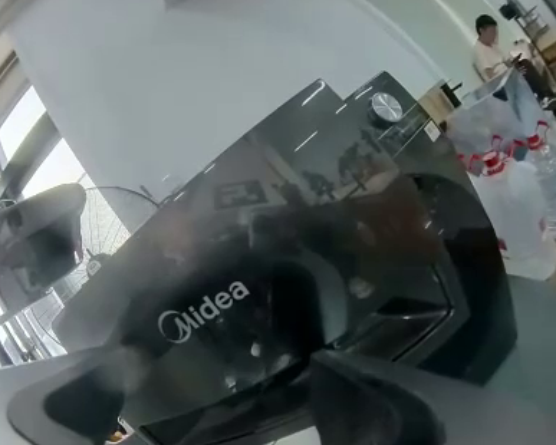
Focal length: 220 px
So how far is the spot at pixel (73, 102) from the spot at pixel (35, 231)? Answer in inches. Somewhere around 65.5 inches.
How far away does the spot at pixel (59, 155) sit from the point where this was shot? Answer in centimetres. 125.2 centimetres, roughly.
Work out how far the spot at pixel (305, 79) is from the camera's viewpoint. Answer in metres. I'd estimate 1.222 metres.
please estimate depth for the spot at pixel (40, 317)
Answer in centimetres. Depth: 110.5 centimetres.
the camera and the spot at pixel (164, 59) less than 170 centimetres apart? Yes.
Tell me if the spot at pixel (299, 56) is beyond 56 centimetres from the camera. Yes.
